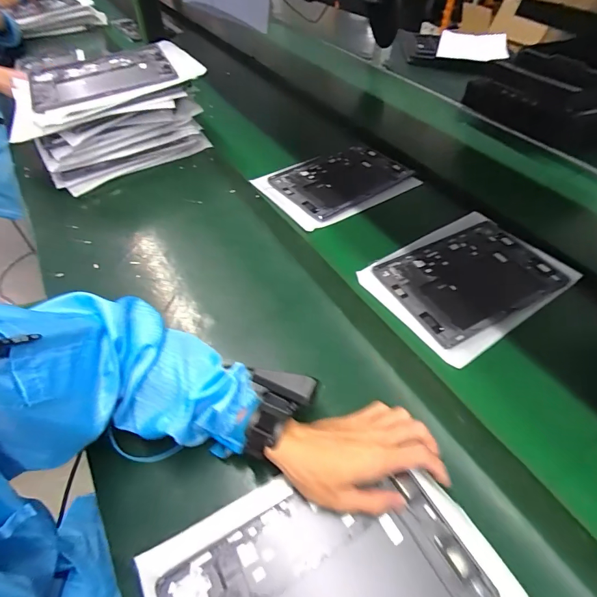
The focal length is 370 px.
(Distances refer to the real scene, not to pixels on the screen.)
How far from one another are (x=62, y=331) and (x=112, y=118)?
1.771 feet

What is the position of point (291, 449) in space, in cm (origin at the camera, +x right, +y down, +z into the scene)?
(-0.7, 14.6, 35.8)

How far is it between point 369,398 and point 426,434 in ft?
0.27

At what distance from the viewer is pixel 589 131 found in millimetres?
1088

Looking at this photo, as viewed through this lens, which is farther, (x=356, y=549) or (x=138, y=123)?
(x=138, y=123)

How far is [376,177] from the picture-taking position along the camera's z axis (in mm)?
757

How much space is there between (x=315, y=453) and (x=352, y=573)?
0.11m

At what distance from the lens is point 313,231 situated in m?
0.64

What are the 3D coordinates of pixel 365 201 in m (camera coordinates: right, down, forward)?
(0.126, -0.183, 0.702)

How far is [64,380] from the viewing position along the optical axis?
0.30 meters

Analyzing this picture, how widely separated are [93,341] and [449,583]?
38.7cm

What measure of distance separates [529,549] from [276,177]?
2.215 feet

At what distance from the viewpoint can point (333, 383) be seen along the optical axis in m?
0.45

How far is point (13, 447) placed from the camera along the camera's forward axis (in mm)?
296

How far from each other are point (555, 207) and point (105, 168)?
92.3cm

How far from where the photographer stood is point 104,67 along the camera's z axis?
2.453 ft

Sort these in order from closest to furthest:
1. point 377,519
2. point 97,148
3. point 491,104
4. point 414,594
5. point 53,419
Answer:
point 53,419, point 414,594, point 377,519, point 97,148, point 491,104

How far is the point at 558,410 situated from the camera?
17.13 inches

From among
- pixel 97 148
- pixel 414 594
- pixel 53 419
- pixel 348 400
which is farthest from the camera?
pixel 97 148

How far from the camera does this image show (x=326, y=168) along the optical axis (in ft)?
2.56

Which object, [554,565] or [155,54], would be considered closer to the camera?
[554,565]

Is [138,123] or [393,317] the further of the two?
[138,123]

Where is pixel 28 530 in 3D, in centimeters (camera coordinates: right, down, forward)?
(-22.5, 19.4, 31.0)
